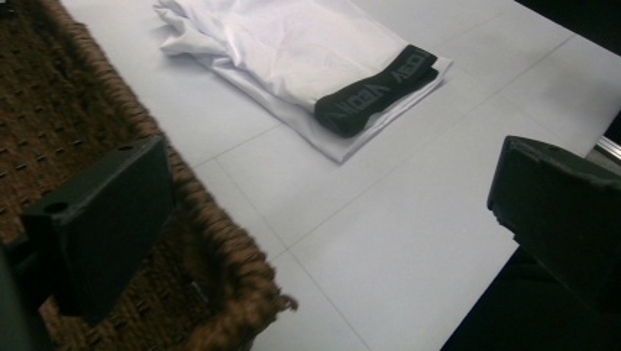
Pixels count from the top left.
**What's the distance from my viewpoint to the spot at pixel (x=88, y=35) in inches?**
5.2 inches.

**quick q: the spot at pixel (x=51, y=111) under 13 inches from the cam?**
Yes.

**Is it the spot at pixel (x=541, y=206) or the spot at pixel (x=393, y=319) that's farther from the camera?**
The spot at pixel (x=393, y=319).

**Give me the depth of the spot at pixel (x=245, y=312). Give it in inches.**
3.0 inches.

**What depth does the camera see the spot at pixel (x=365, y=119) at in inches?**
10.6 inches.

